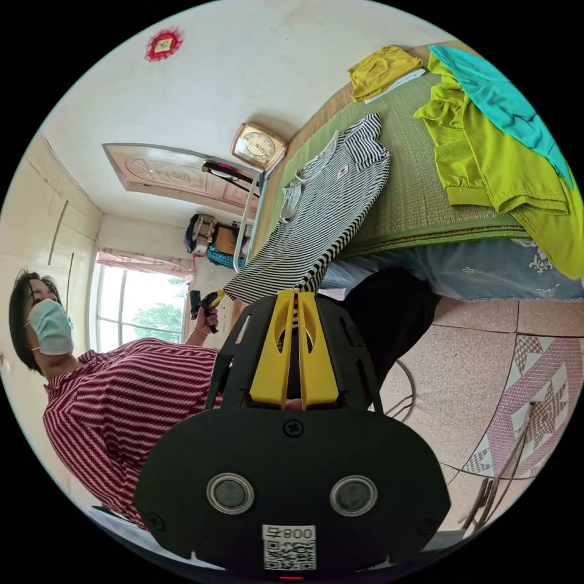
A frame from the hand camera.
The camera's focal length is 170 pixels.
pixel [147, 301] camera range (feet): 7.5
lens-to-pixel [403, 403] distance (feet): 1.9
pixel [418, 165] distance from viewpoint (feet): 0.7
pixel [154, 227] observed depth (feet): 6.9
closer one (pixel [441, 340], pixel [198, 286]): pixel [441, 340]
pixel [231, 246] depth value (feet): 7.6
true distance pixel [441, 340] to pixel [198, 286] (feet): 10.1
